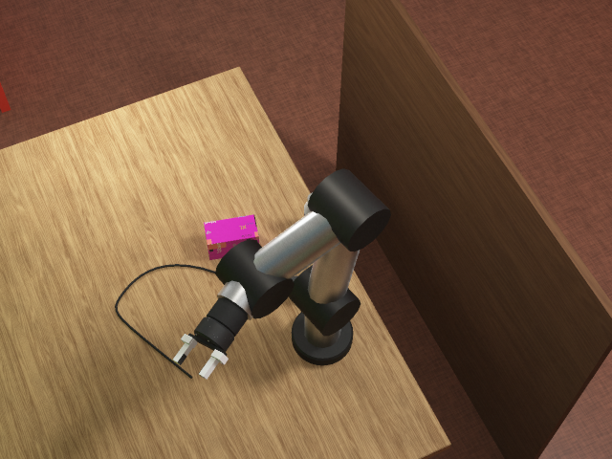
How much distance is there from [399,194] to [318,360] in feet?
2.600

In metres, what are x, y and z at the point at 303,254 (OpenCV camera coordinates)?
(-0.004, 0.047, 1.818)

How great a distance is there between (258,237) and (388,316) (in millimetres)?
876

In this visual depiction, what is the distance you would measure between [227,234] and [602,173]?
63.08 inches

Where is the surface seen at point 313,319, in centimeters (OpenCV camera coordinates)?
(1.5, 18.8, 201.5)

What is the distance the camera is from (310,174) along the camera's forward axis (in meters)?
3.303

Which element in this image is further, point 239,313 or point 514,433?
point 514,433

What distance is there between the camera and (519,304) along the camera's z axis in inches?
90.32

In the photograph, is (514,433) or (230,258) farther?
(514,433)

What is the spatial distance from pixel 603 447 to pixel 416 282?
720 millimetres

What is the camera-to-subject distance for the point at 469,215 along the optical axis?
2381mm

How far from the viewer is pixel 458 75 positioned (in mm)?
3535

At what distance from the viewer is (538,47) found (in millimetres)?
3607

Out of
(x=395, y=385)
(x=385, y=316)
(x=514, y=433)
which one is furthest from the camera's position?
(x=385, y=316)

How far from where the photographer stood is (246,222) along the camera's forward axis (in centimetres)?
228.8

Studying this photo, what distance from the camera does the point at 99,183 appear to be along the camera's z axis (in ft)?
7.978

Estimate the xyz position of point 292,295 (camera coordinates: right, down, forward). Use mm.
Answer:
(-29, 140, 2041)

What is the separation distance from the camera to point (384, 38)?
2466 mm

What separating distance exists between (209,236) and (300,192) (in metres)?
0.283

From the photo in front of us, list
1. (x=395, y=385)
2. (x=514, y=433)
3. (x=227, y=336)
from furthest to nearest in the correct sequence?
(x=514, y=433) > (x=395, y=385) > (x=227, y=336)

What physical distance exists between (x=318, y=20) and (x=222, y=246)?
1.640 m

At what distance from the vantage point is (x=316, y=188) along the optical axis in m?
1.787

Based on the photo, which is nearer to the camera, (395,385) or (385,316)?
(395,385)
